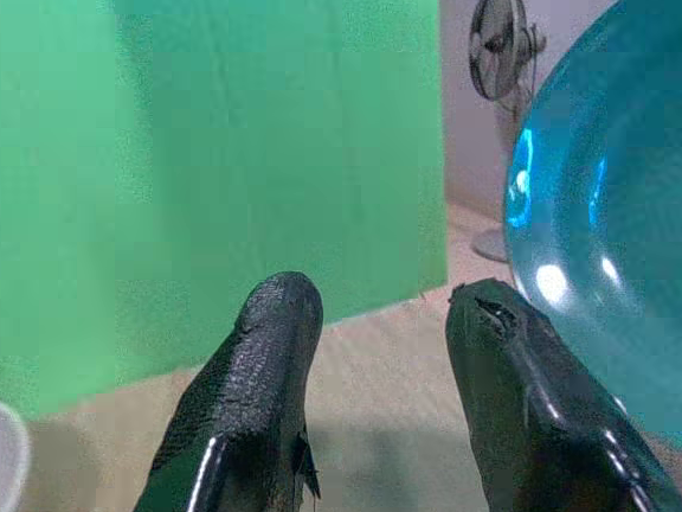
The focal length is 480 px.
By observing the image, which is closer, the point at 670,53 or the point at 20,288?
the point at 670,53

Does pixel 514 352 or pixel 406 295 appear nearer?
pixel 514 352

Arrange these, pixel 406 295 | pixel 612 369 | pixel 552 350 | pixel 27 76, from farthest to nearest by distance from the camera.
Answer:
pixel 406 295 > pixel 27 76 > pixel 612 369 > pixel 552 350

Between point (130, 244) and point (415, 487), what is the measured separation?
0.241m

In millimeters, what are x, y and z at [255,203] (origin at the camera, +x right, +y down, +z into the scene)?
(-64, -39, 361)

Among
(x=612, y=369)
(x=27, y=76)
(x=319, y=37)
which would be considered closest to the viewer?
(x=612, y=369)

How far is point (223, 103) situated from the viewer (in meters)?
0.329

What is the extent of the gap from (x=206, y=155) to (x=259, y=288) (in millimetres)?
272

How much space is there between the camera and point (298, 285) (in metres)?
0.087

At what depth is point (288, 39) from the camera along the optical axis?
331mm

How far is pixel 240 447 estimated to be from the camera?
0.057 metres

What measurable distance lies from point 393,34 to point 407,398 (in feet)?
0.858

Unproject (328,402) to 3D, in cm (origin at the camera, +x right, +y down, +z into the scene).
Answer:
(-0.8, 9.5, 31.2)

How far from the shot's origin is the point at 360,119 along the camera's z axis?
14.61 inches

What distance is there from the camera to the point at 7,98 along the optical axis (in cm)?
28.3

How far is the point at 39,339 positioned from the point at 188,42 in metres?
0.225

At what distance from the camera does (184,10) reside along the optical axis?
30.2 cm

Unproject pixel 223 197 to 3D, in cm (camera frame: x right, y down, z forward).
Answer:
(-8.5, -4.2, 35.0)

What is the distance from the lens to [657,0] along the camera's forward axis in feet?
0.705

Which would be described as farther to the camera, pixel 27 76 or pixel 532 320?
pixel 27 76

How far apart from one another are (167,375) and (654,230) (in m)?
0.333

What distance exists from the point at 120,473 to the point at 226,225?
17.4 cm

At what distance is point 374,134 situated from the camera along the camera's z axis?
1.248 ft
